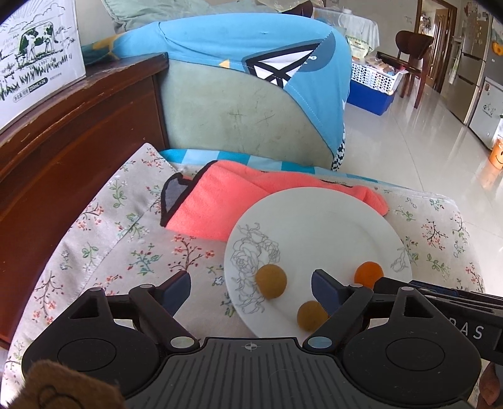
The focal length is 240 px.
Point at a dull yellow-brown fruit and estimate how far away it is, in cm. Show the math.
Pixel: (271, 281)
Endpoints: (265, 264), (277, 297)
Span in the image = √((277 − 265)² + (297 − 264)²) = 35 px
Physical span ≈ 3.2 cm
Distance from the camera = focal length × physical span / span in the image = 240 × 3.2 / 35 = 21.9 cm
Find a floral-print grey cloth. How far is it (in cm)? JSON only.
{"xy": [126, 239], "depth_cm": 26.4}
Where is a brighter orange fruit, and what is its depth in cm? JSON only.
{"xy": [368, 274], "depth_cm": 20.1}
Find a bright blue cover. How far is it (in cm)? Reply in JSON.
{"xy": [220, 39], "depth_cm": 27.0}
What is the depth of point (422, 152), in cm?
111.3
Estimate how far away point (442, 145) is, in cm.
125.2
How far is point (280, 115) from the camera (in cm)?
33.7
